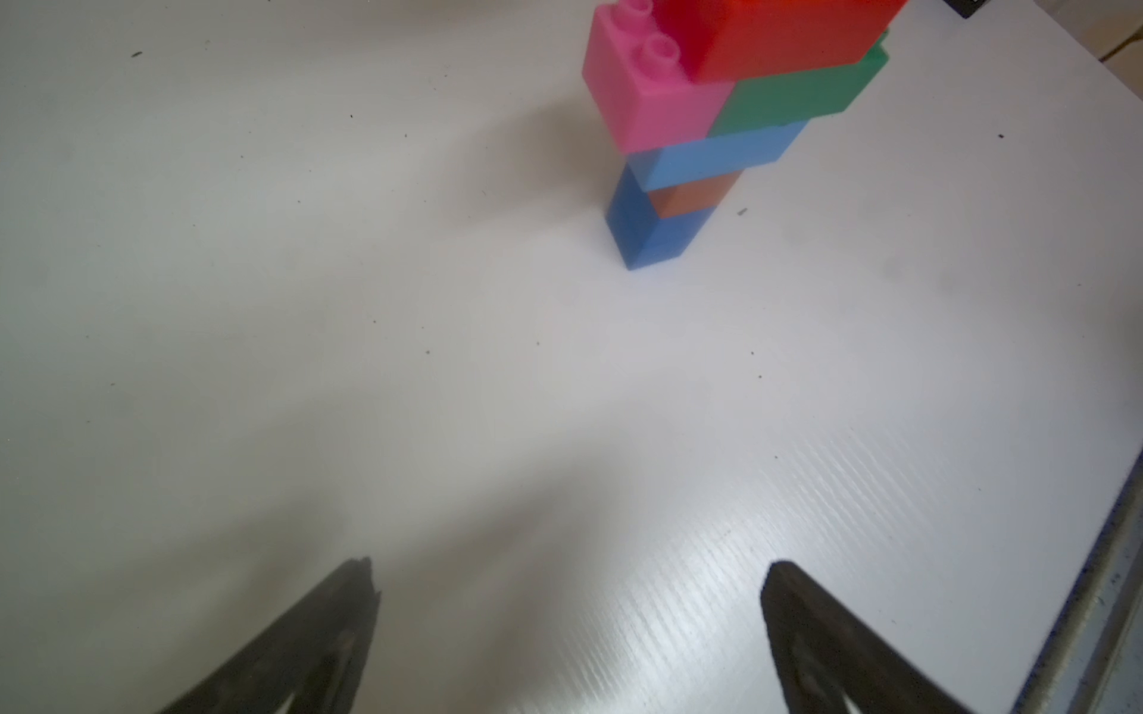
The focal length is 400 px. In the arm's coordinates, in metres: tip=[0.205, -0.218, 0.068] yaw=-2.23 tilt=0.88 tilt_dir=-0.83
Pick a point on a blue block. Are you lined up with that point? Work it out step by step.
Blue block: at (664, 167)
Going straight down, the gripper lands at: (539, 564)
Gap right in the picture ≈ 0.029 m
Gap up in the picture ≈ 0.114 m
Picture right, in the arm's axes = (cos(yaw), sin(yaw)) = (cos(-2.23), sin(-2.23)) = (-0.612, -0.790)
Picture up, in the arm's axes = (-sin(yaw), cos(yaw)) = (0.790, -0.612)
Move = gap right × picture right + gap up × picture up = 0.029 × (-0.612, -0.790) + 0.114 × (0.790, -0.612) = (0.072, -0.093) m
Target = tip + move = (0.205, -0.218) + (0.072, -0.093) = (0.277, -0.311) m
Distance to move = √(0.072² + (-0.093)²) = 0.118 m
Lined up (within 0.02 m)? 0.118 ≥ 0.02, so no
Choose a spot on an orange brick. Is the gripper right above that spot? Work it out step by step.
Orange brick: at (700, 194)
Going straight down, the gripper lands at: (539, 564)
Gap right in the picture ≈ 0.054 m
Gap up in the picture ≈ 0.125 m
Picture right, in the arm's axes = (cos(yaw), sin(yaw)) = (cos(-2.23), sin(-2.23)) = (-0.612, -0.790)
Picture up, in the arm's axes = (-sin(yaw), cos(yaw)) = (0.790, -0.612)
Move = gap right × picture right + gap up × picture up = 0.054 × (-0.612, -0.790) + 0.125 × (0.790, -0.612) = (0.066, -0.119) m
Target = tip + move = (0.205, -0.218) + (0.066, -0.119) = (0.271, -0.337) m
Distance to move = √(0.066² + (-0.119)²) = 0.136 m
Lined up (within 0.02 m)? 0.136 ≥ 0.02, so no
